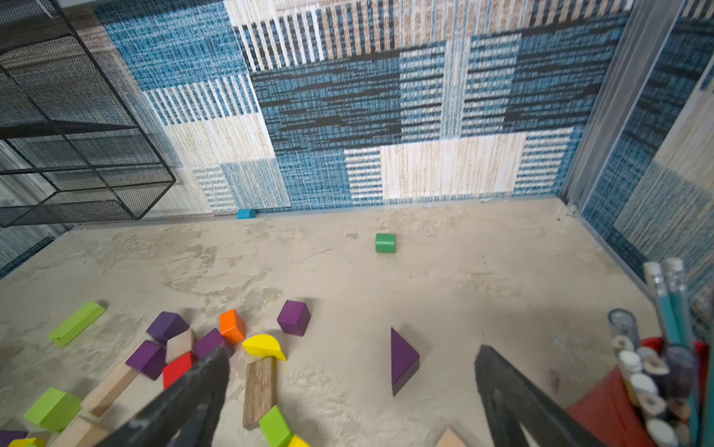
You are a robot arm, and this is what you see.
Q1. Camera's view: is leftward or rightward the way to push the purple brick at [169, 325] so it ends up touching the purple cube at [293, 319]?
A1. rightward

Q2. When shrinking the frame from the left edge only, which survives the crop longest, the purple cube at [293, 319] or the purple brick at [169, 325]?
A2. the purple cube

